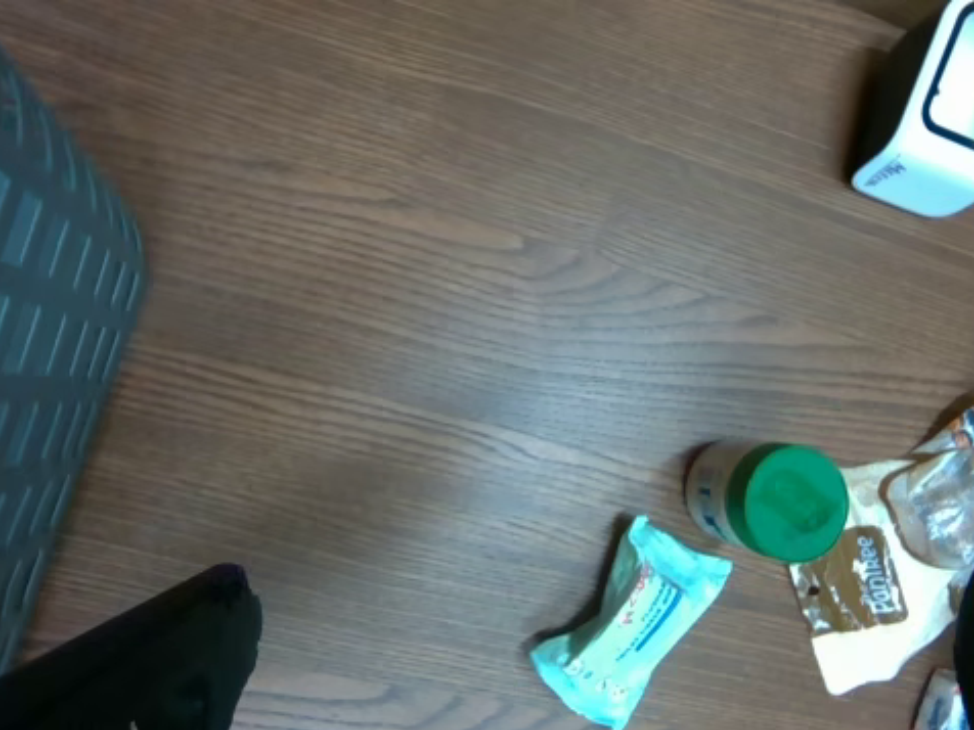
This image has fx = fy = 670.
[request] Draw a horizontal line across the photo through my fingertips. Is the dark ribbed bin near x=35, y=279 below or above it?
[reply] Above
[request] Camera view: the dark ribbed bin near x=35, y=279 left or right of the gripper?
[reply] Left
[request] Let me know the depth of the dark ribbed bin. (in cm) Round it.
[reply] 25 cm
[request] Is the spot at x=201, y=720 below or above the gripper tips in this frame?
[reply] Below
